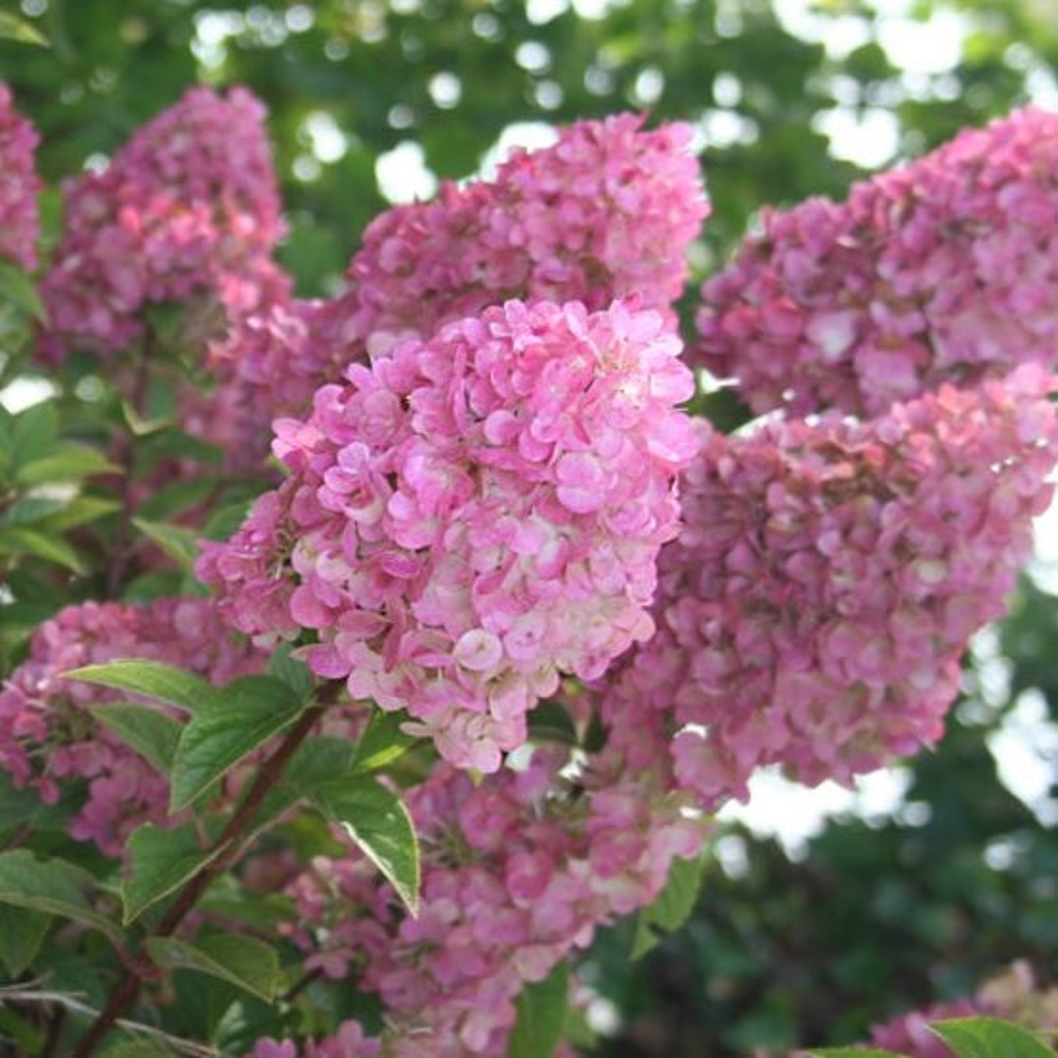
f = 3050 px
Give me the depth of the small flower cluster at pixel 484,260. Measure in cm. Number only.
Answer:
103.8
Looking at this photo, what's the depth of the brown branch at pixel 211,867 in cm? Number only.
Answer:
96.0
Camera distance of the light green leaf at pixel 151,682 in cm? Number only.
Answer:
90.9
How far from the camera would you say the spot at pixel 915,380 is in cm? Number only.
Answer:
112.4
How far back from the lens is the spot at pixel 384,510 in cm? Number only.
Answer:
83.9
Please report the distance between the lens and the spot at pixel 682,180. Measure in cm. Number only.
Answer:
105.9
